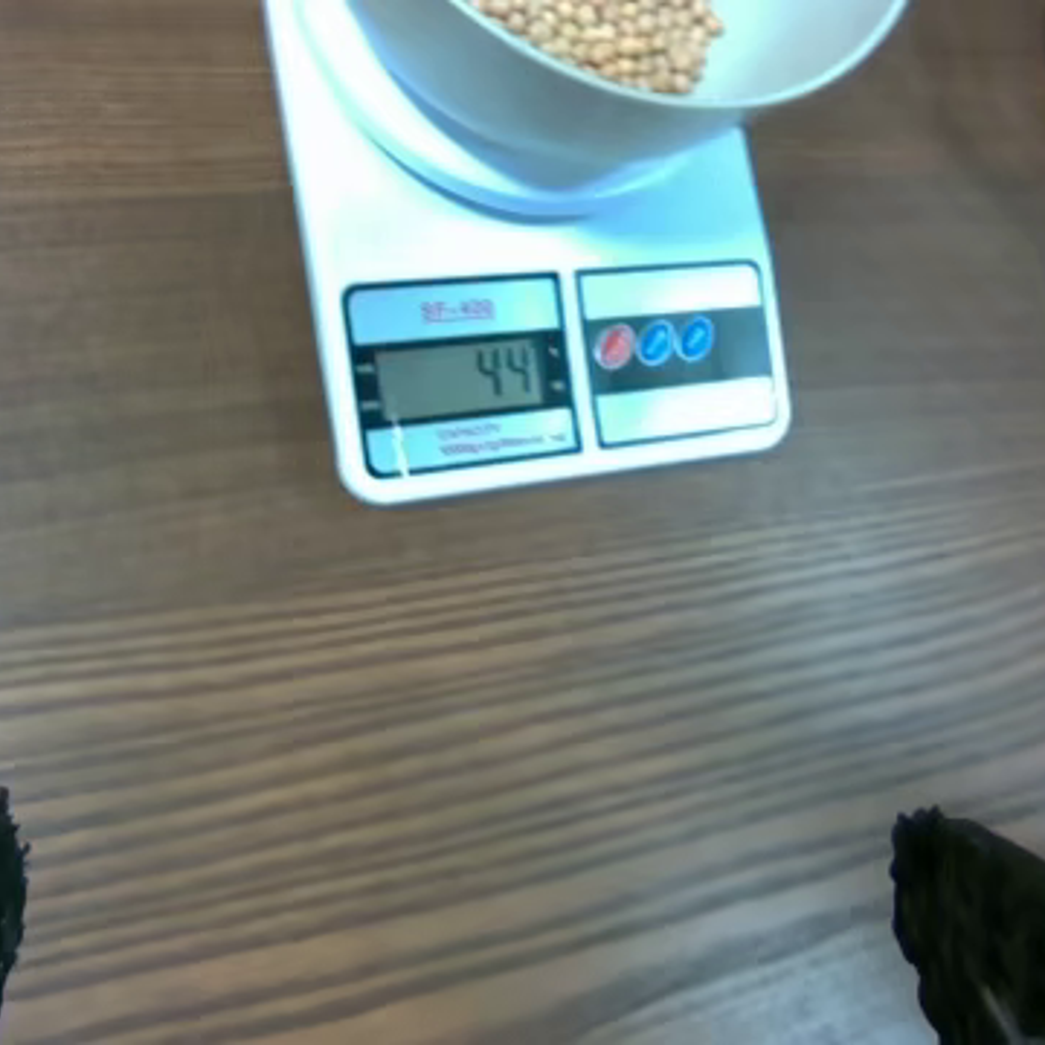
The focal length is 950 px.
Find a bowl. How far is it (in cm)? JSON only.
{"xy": [541, 105], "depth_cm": 21.8}
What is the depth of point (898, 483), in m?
0.341
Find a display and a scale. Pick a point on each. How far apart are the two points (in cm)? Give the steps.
Display: at (468, 378), depth: about 27.8 cm
Scale: at (547, 306), depth: about 28.4 cm
Gap in the image plane: about 3.3 cm
Depth gap = 28.4 - 27.8 = 0.6 cm
Distance = sqrt(gap in the image plane^2 + depth gap^2) = sqrt(3.3^2 + 0.6^2) = 3.4 cm
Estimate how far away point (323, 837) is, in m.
0.263
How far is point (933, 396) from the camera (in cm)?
35.1
